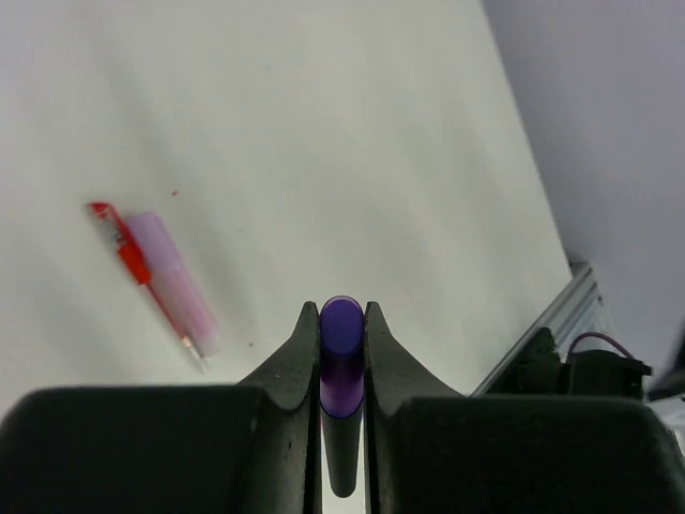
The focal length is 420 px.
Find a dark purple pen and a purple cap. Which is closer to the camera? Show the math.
Dark purple pen: at (340, 321), depth ≈ 13.2 cm
Purple cap: at (148, 230), depth ≈ 30.0 cm
Depths: 13.2 < 30.0
Closer to the camera: dark purple pen
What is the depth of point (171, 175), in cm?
32.9
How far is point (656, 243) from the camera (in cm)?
66.5
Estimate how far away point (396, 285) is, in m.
0.463
